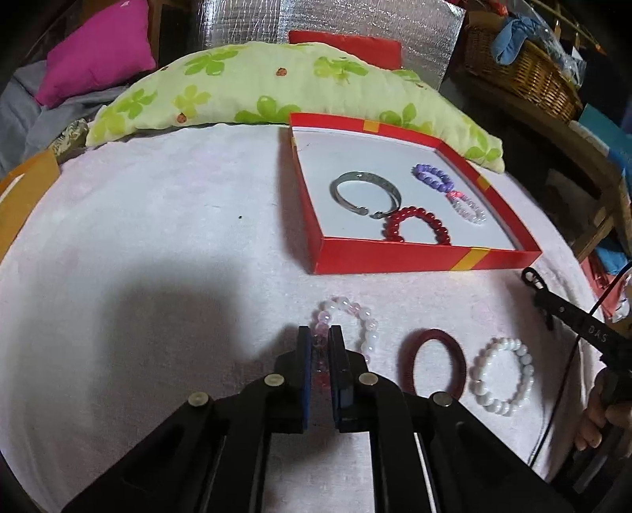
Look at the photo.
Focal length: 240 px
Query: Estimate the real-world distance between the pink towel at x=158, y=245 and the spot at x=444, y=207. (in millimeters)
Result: 273 mm
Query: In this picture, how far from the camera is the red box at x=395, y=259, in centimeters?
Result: 15.2 cm
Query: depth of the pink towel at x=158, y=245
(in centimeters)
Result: 15.0 cm
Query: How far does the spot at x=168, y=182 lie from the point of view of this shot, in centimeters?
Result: 19.8 cm
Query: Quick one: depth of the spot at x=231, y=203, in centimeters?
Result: 18.8 cm
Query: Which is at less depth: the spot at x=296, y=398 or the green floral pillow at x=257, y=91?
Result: The spot at x=296, y=398
